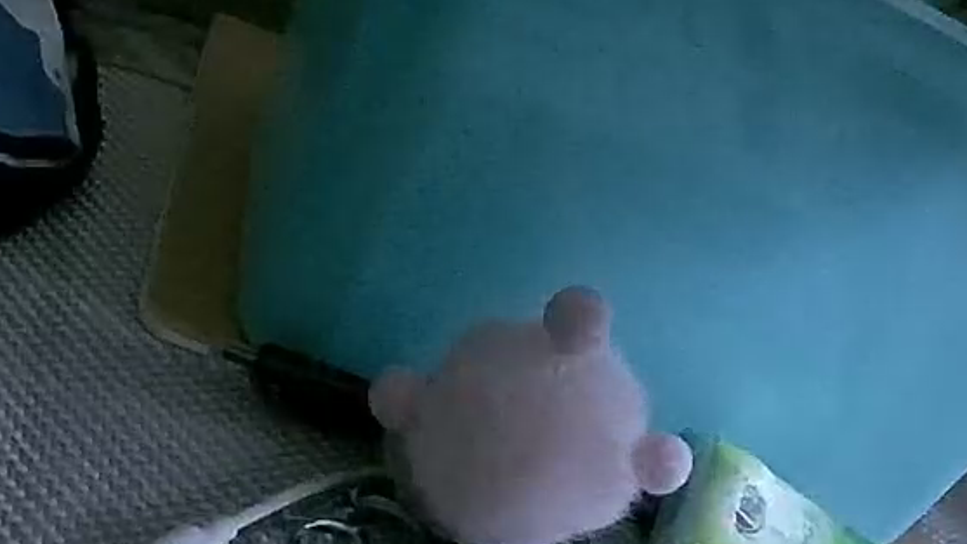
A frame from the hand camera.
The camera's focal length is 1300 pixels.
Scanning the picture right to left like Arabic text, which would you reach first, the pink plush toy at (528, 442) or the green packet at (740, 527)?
The green packet

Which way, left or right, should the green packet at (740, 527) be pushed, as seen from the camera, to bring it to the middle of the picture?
Left

